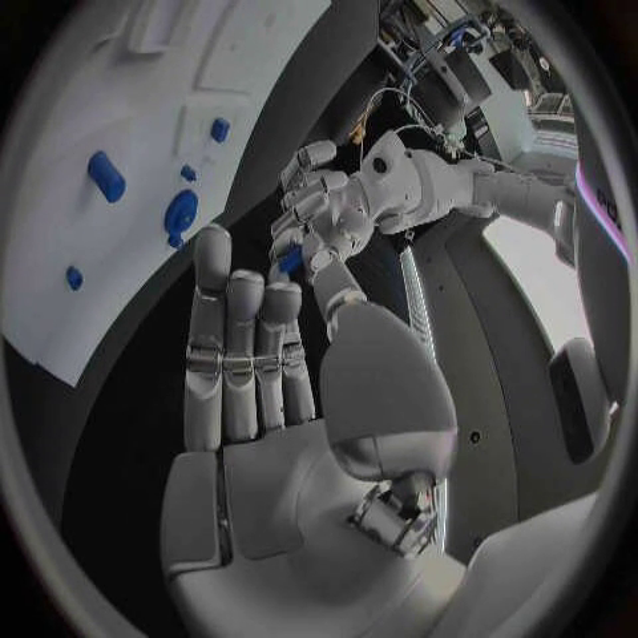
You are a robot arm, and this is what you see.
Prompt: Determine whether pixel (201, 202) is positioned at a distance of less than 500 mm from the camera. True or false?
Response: True

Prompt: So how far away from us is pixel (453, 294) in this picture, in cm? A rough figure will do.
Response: Approximately 169 cm

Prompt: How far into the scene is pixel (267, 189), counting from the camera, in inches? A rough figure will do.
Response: Approximately 23 in

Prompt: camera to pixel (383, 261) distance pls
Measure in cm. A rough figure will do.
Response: Approximately 216 cm

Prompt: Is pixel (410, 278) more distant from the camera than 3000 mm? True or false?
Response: False

